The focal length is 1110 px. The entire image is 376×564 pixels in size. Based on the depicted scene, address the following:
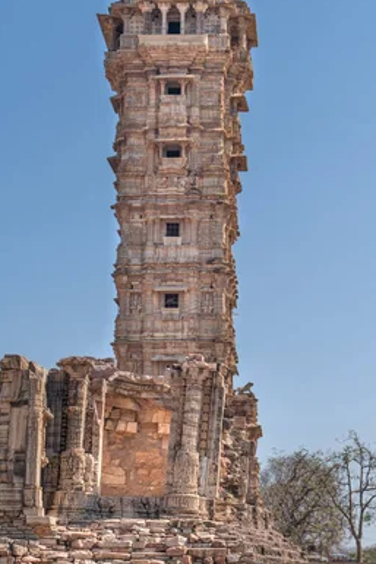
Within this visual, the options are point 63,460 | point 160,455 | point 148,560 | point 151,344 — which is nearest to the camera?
point 148,560

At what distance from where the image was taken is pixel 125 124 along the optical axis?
144 ft

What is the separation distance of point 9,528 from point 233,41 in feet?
114

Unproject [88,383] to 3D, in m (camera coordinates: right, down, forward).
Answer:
(-1.56, 1.59, 17.37)

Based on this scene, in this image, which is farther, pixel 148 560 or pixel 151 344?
pixel 151 344

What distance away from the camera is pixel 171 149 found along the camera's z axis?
43.8 meters

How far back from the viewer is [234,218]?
4474 cm

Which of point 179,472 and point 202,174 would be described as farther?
point 202,174

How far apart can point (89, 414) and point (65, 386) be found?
1.14 meters

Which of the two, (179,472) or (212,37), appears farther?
(212,37)

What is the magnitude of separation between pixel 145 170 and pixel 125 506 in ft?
92.4

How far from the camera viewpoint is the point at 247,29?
46.9 meters

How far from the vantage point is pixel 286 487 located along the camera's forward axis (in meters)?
40.1

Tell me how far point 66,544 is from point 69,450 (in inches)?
85.3

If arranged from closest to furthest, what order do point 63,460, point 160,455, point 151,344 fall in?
point 63,460
point 160,455
point 151,344

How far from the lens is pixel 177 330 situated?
41.1m

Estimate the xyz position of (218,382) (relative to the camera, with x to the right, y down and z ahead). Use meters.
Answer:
(0.51, 1.67, 18.46)

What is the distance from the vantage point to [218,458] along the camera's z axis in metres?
18.1

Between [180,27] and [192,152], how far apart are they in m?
5.47

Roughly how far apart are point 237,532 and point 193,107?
29821 mm

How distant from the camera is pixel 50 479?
16.3 meters

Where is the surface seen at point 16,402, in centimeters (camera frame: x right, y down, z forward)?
(-243, 171, 1576)

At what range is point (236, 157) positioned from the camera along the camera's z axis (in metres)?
46.0
